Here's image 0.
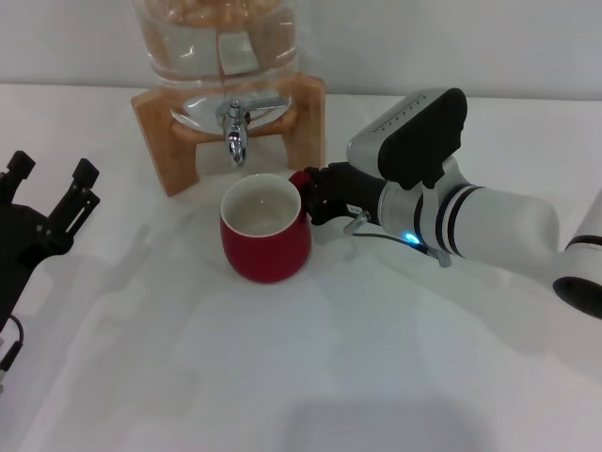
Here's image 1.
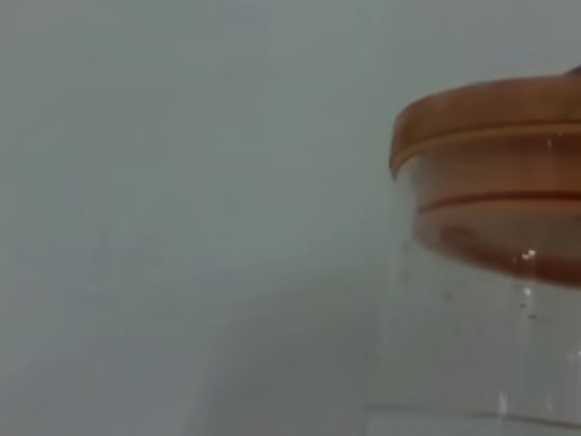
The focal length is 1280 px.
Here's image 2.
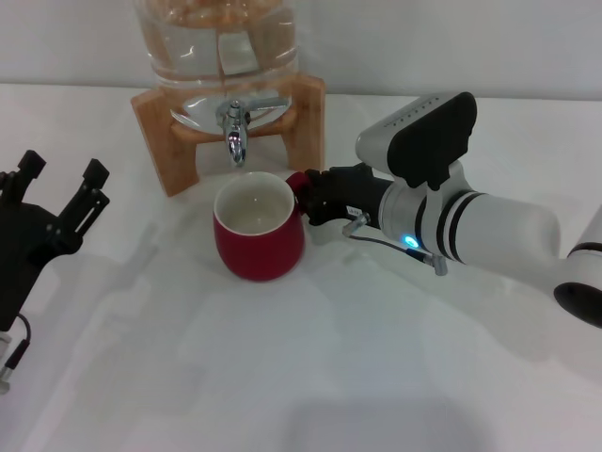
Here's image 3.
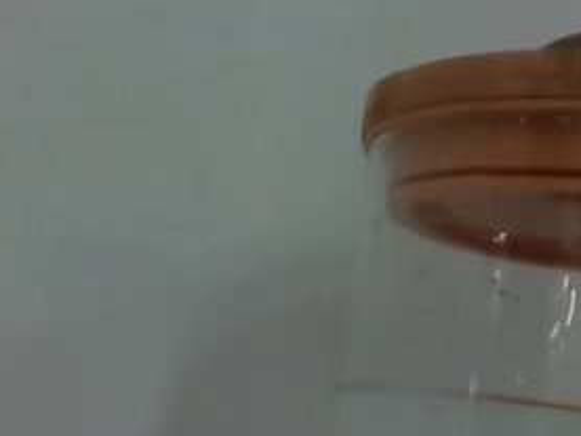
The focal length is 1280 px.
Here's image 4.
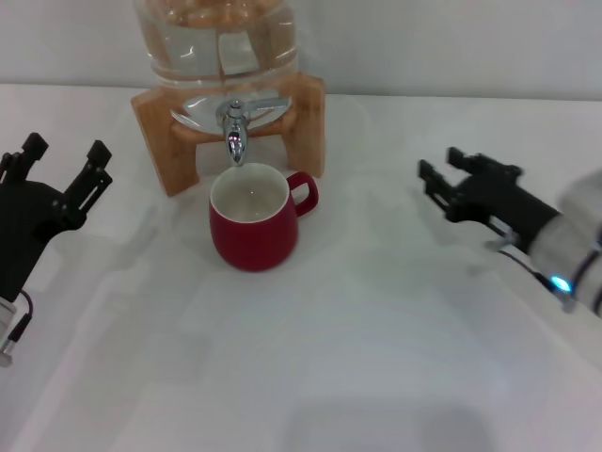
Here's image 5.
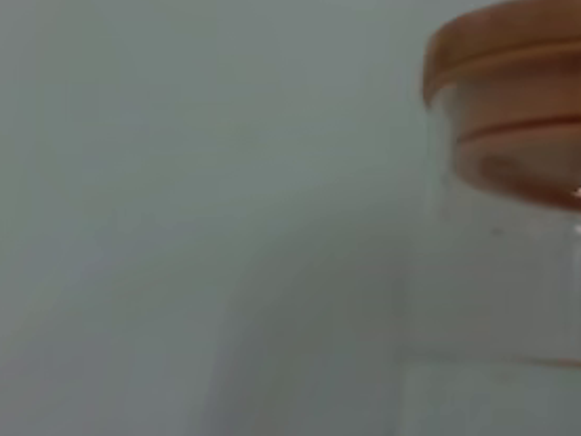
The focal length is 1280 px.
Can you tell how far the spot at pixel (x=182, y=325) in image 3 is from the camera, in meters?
0.461
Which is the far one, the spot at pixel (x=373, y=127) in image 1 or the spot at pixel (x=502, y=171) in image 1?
spot at pixel (x=373, y=127) in image 1
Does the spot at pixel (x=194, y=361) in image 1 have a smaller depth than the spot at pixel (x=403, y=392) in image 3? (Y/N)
N
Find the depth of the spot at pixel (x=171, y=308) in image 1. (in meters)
0.468
